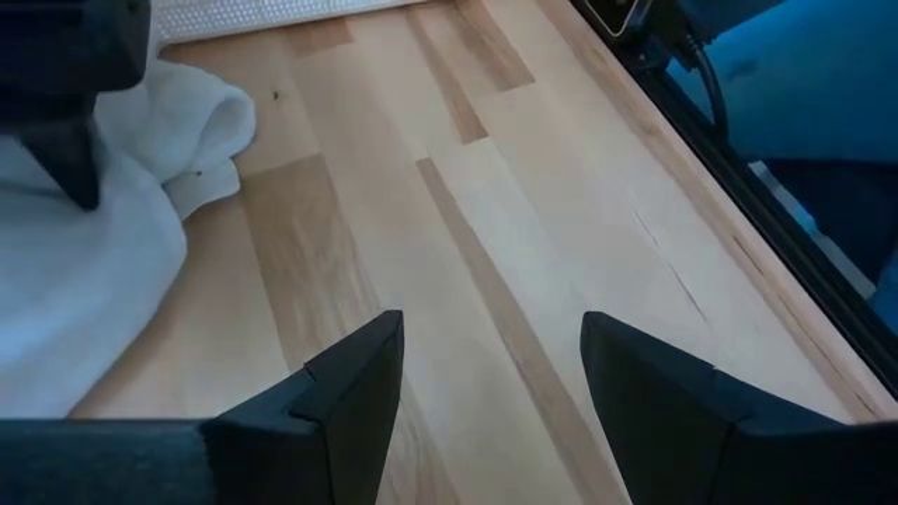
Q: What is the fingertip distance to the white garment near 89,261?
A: About 177 mm from the white garment near 89,261.
